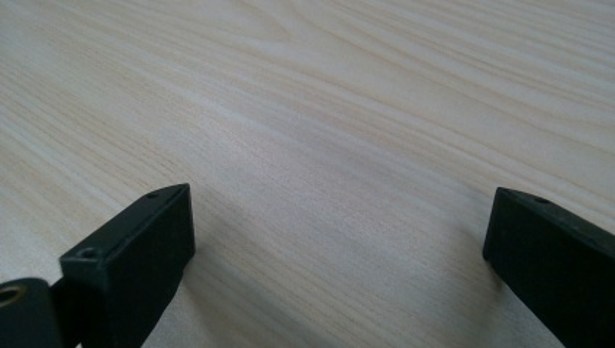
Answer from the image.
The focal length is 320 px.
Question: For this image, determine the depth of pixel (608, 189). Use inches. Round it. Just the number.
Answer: 4

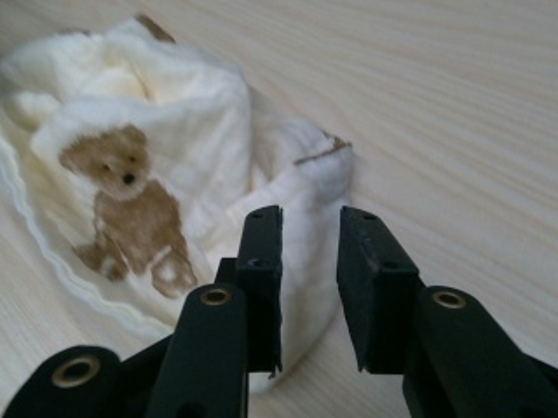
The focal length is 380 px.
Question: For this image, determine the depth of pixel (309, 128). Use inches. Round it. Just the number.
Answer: 7

